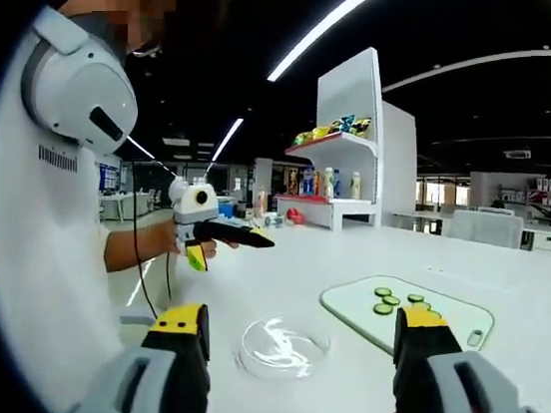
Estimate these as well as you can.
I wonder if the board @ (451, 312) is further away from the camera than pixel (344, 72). no
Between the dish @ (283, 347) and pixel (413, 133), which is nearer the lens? the dish @ (283, 347)
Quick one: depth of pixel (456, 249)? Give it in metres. 0.579 metres
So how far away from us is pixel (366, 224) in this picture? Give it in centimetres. 128.9 centimetres
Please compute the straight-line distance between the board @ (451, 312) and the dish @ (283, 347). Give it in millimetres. 272 millimetres
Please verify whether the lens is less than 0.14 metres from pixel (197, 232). no
